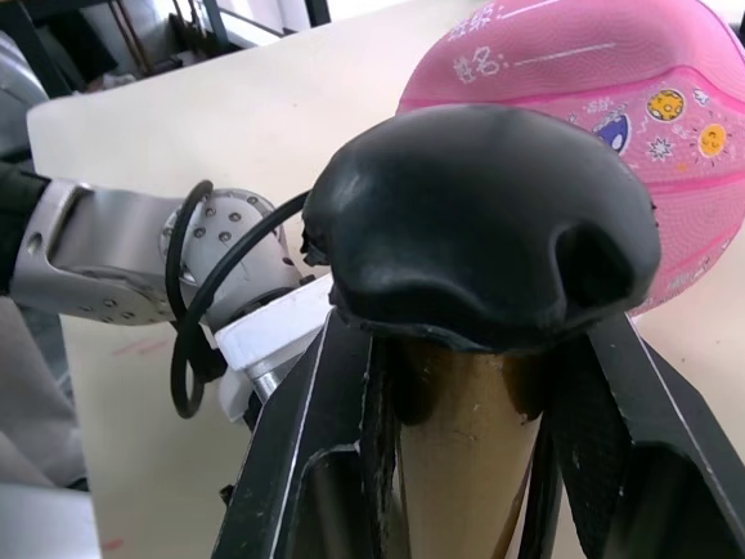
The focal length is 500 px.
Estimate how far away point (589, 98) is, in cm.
19.8
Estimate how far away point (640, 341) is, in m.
0.069
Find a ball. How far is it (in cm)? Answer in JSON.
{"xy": [622, 56], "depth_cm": 19.4}
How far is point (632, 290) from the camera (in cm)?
6.1
